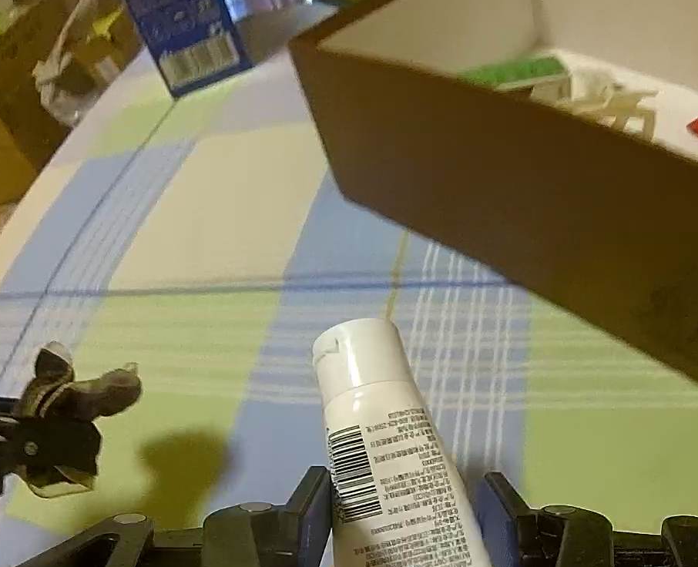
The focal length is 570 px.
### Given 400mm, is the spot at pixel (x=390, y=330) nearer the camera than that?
yes

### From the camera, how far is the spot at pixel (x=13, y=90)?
approximately 102.4cm

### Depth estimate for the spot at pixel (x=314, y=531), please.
approximately 10.7cm

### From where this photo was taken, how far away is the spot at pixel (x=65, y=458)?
approximately 20.1cm

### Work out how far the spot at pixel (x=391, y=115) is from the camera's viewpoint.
approximately 27.6cm

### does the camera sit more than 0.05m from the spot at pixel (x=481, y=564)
yes

